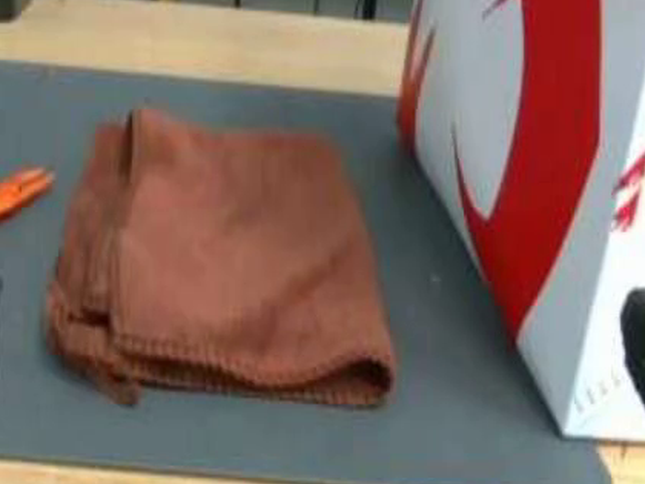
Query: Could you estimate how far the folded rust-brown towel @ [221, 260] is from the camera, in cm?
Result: Roughly 33.4 cm
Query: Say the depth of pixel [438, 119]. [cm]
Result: Roughly 42.1 cm
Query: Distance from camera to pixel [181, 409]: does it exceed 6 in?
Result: Yep
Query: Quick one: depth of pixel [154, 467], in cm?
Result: Roughly 24.7 cm
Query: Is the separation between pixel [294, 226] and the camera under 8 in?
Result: Nope
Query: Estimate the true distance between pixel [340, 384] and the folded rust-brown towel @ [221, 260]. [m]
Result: Roughly 0.075 m
